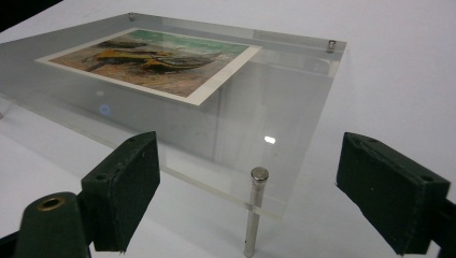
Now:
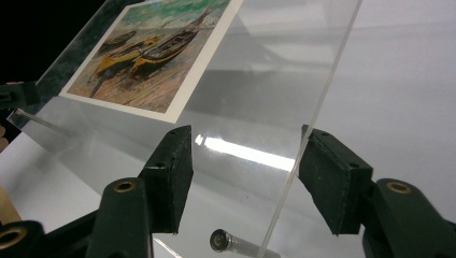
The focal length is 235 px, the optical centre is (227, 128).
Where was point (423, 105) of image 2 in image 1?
[366, 112]
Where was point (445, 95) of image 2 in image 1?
[379, 107]
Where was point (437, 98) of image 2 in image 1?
[374, 108]
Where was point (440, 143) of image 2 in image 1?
[377, 138]
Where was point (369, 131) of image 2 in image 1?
[329, 125]
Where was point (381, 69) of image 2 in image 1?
[336, 82]
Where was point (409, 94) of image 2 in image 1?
[356, 102]
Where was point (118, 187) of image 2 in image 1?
on the gripper
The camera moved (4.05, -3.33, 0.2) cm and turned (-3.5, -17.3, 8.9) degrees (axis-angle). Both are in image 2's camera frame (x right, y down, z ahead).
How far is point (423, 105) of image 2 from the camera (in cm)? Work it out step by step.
Match in image 1: (366, 112)
Lens distortion: small
Corrected for the turn = (366, 112) rotated by (3.5, 17.3, -8.9) degrees = (482, 57)
Disparity in x = 482 - 423 = 59 px
Pixels from centre = 482 - 227 = 255 px
Depth = (focal length * move right - pixels from centre * move ahead) / disparity = (235 * 4.05 - 255 * 0.2) / 59 = (951.75 - 51) / 59 = 900.75 / 59 = 15.3 cm
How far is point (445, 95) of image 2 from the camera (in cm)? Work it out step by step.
Match in image 1: (379, 107)
Lens distortion: small
Corrected for the turn = (379, 107) rotated by (3.5, 17.3, -8.9) degrees = (503, 46)
Disparity in x = 503 - 445 = 58 px
Pixels from centre = 503 - 227 = 276 px
Depth = (focal length * move right - pixels from centre * move ahead) / disparity = (235 * 4.05 - 276 * 0.2) / 58 = (951.75 - 55.2) / 58 = 896.55 / 58 = 15.5 cm
